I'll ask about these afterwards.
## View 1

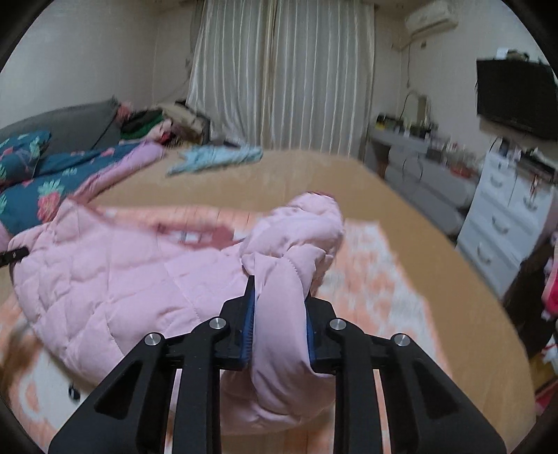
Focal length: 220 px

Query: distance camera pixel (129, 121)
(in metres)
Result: about 1.55 metres
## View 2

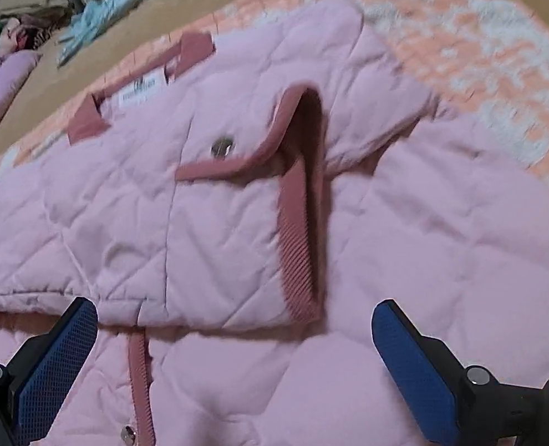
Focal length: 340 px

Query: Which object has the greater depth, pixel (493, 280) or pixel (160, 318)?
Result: pixel (160, 318)
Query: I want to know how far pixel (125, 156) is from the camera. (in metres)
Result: about 0.24 metres
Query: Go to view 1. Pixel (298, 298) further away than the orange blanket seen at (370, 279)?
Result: nope
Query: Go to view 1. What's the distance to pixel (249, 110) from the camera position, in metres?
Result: about 2.26 metres
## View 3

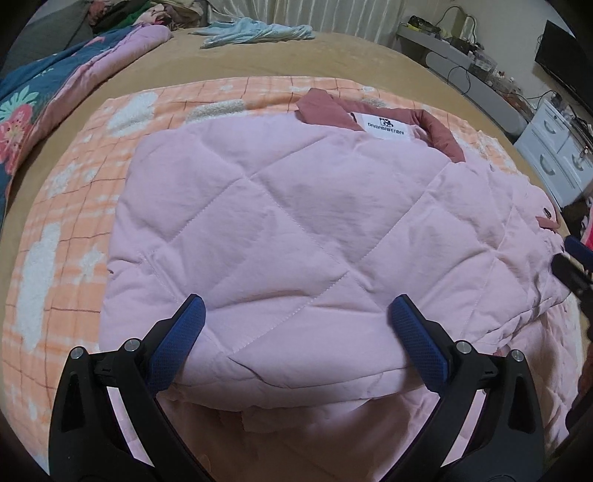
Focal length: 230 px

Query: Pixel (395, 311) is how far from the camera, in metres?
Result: about 0.10 metres
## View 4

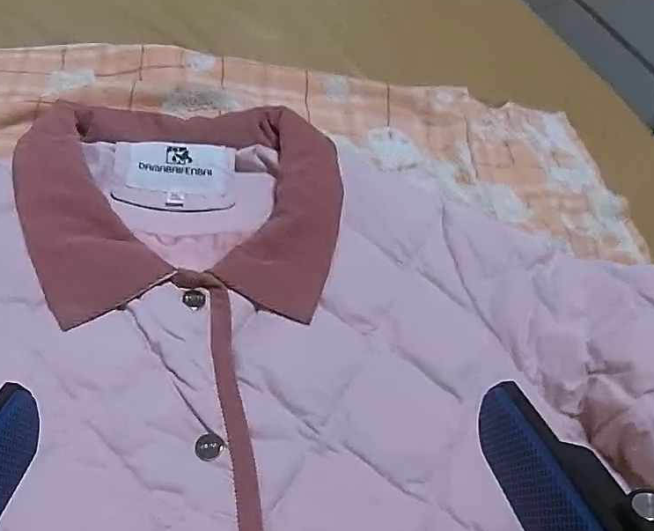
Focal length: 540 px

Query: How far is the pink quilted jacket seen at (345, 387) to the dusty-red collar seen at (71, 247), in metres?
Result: about 0.18 metres
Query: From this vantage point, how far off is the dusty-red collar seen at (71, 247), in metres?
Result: about 0.30 metres
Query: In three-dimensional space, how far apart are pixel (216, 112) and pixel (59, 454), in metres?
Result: about 0.30 metres
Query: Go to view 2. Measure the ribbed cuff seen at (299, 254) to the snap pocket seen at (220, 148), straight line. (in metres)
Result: about 0.08 metres
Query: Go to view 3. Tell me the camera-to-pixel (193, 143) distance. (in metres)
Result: about 0.13 metres
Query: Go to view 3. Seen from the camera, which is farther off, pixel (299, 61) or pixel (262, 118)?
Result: pixel (299, 61)
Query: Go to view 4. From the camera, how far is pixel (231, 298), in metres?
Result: about 0.33 metres
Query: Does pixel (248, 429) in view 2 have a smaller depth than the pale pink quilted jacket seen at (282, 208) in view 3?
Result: nope
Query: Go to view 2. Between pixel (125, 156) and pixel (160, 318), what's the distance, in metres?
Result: about 0.13 metres
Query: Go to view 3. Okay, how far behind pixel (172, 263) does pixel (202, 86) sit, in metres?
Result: about 0.21 metres
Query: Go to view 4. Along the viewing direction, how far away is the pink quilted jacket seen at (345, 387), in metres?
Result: about 0.31 metres
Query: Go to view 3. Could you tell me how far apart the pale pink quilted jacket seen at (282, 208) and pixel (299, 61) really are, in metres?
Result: about 0.53 metres
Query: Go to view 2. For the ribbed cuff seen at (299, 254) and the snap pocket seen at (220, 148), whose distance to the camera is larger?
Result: the snap pocket
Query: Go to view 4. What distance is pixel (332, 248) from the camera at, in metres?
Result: about 0.36 metres
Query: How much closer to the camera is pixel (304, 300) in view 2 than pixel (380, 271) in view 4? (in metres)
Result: 0.21 metres
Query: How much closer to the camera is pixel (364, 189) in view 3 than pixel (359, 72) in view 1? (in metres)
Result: 1.83 metres
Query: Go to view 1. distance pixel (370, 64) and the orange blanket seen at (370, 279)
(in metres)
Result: about 2.77 metres
